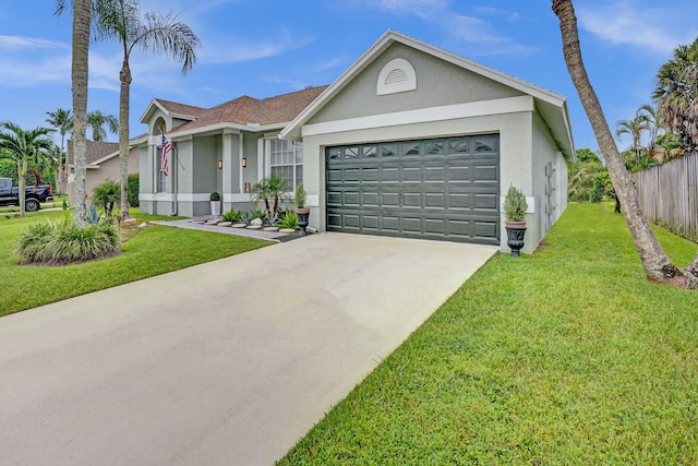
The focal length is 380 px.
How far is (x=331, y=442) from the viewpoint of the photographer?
2268 mm

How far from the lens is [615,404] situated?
2.59m

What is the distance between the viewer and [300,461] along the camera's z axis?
2.12 meters

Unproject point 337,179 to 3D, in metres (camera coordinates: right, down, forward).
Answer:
(-0.32, -1.49, 10.61)

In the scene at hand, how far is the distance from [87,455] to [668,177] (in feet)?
50.8

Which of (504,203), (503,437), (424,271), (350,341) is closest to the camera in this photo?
(503,437)

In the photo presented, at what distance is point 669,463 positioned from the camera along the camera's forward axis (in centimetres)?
207

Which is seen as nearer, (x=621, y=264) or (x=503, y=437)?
(x=503, y=437)

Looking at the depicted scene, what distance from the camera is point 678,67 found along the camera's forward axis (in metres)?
18.3

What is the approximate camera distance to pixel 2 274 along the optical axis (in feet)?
21.5

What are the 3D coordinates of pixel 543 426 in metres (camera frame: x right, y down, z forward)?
(1.21, 1.20, 2.36)

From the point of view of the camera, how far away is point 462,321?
4094 mm

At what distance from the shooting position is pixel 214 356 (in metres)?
3.47

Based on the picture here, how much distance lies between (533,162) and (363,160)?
4083mm

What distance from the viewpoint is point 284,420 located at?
2525mm

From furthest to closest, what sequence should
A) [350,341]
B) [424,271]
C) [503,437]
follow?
[424,271]
[350,341]
[503,437]

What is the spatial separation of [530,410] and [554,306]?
2338mm

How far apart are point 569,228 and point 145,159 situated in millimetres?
17818

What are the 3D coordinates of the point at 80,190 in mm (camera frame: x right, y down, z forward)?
(-5922, -937, 8359)

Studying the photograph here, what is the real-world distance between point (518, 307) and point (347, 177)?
6737mm

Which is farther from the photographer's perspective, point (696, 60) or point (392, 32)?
point (696, 60)

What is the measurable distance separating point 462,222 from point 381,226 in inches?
85.2

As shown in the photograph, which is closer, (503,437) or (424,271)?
(503,437)
